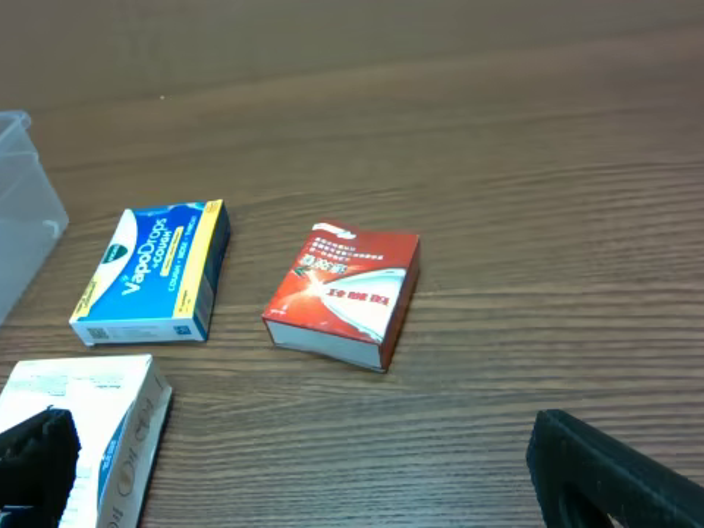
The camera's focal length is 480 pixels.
### does the gripper need to shift right to line up with the red box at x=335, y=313
yes

### Can you tell how far the red box is from the camera (inches)? Tell me briefly.
Around 10.4 inches.

